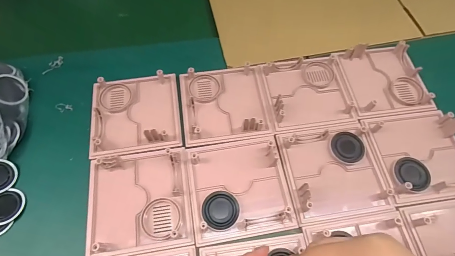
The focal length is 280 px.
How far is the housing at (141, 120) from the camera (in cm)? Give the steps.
Endpoints: (91, 114), (179, 114)
Actual size ≈ 10.9 cm
Size in the image = 179 − 91 = 88 px
Distance from the camera = focal length × actual size / size in the image = 280 × 10.9 / 88 = 34.7 cm
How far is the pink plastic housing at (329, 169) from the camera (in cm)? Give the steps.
Endpoints: (288, 182), (377, 164)
Actual size ≈ 10.4 cm
Size in the image = √((377 − 288)² + (182 − 164)²) = 91 px
Distance from the camera = focal length × actual size / size in the image = 280 × 10.4 / 91 = 32.0 cm
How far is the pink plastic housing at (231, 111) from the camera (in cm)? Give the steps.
Endpoints: (181, 106), (266, 106)
Actual size ≈ 10.7 cm
Size in the image = 266 − 181 = 85 px
Distance from the camera = focal length × actual size / size in the image = 280 × 10.7 / 85 = 35.2 cm
